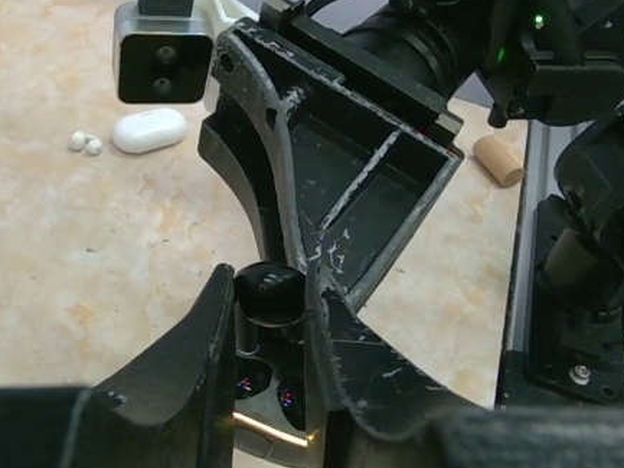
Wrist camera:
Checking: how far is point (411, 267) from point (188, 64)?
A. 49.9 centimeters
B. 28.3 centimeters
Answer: B
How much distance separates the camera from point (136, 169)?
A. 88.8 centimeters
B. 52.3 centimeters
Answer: B
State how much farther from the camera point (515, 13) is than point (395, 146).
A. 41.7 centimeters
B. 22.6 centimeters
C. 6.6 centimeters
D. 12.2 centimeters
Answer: C
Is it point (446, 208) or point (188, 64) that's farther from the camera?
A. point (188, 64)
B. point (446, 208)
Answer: B
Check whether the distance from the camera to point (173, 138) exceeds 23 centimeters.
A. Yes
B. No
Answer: A
